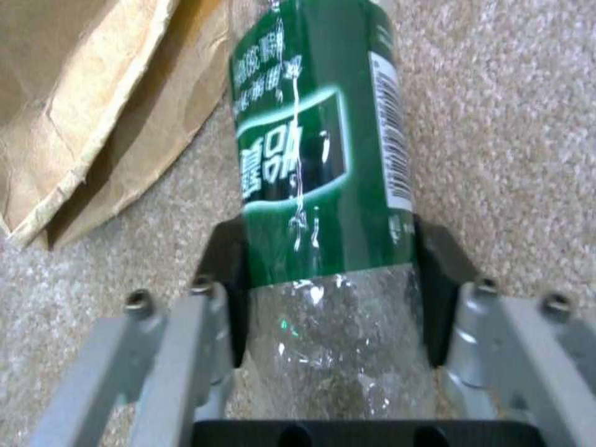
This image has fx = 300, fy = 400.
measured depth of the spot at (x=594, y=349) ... 6.8 cm
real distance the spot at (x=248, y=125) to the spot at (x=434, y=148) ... 8.2 cm
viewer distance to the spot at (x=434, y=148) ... 12.9 cm
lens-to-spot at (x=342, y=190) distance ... 8.4 cm
